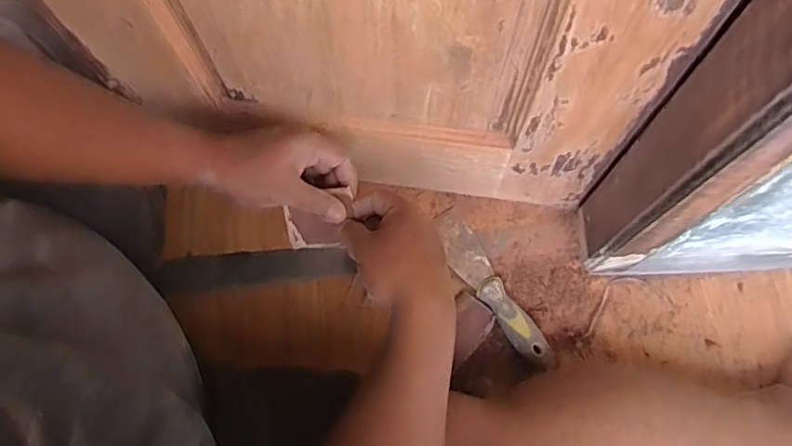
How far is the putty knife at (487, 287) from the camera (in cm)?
63.4
